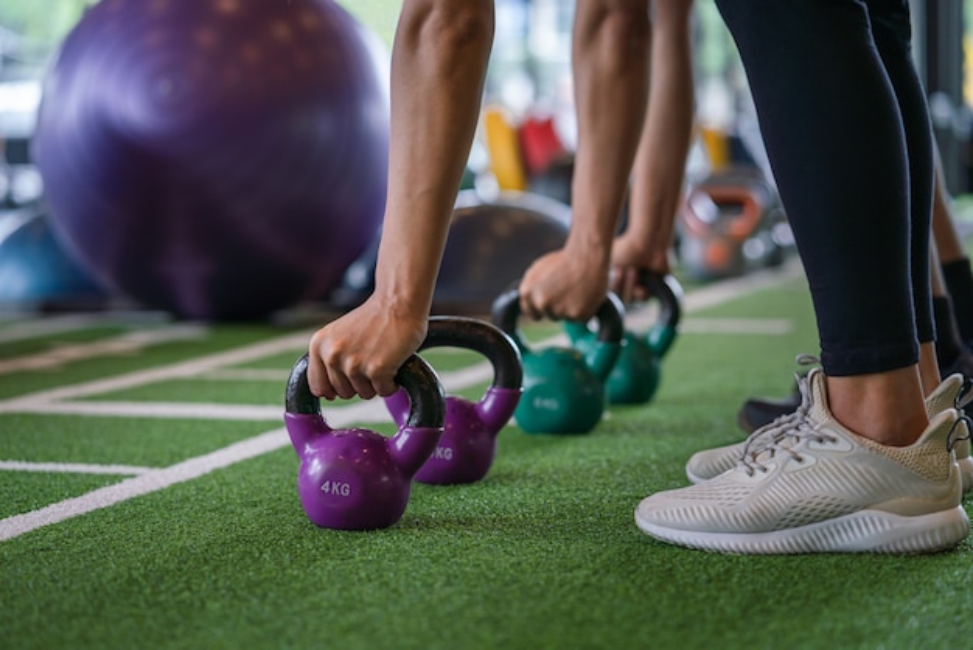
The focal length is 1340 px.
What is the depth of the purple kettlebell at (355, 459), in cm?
195.7
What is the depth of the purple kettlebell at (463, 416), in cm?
227.5
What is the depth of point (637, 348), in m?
3.195
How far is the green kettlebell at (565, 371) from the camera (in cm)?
280.7
